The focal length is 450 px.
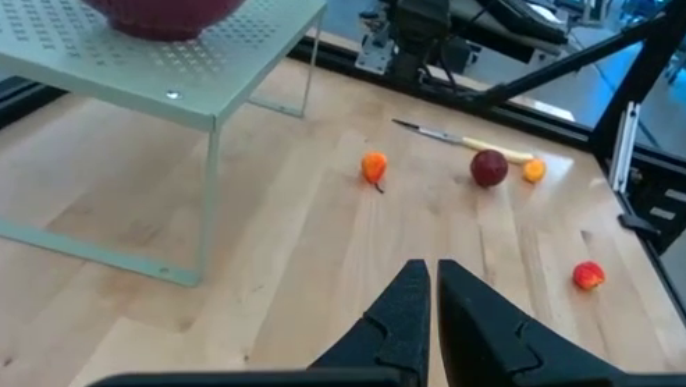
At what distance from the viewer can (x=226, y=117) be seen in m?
0.294

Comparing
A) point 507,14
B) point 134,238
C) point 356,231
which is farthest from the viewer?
point 507,14

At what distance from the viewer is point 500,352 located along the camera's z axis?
61mm

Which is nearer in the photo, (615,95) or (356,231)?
(356,231)

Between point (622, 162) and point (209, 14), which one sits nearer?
point (209, 14)

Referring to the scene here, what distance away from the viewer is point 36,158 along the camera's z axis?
0.440m

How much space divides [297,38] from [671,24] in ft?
1.874

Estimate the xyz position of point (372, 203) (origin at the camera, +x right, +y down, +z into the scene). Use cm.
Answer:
(3.3, 1.2, 49.8)

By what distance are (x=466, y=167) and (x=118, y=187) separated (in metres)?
0.414

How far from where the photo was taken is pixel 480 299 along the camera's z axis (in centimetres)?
8.0

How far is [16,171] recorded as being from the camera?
1.378ft

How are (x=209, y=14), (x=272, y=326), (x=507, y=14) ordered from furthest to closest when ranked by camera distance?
(x=507, y=14), (x=272, y=326), (x=209, y=14)

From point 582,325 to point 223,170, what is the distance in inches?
15.60

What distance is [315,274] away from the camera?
0.399 m

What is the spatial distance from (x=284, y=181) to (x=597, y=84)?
383.6 centimetres

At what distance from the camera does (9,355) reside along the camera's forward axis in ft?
0.970

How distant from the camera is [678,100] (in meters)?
3.747

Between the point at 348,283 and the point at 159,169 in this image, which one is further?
the point at 159,169

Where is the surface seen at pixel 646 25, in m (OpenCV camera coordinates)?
(0.457, -0.253, 0.633)

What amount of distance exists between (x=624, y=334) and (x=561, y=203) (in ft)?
0.703

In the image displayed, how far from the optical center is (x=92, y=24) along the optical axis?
33.6cm

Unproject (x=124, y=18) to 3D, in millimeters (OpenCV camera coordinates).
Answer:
(-141, -113, 307)

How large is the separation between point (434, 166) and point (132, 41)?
0.381 m
